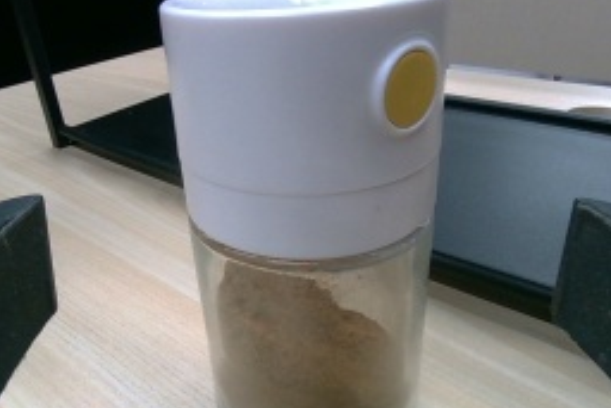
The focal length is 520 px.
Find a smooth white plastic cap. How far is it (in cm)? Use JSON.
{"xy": [306, 68], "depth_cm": 9.9}
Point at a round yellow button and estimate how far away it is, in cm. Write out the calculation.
Pixel: (409, 96)
Edges: (410, 51), (410, 125)
Apparent span = 125 - 51 = 74 px
True span ≈ 1.5 cm
Depth = focal length × true span / apparent span = 520 × 1.5 / 74 = 10.5 cm
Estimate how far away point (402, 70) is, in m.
0.102
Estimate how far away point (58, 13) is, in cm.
133.0
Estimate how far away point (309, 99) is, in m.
0.102
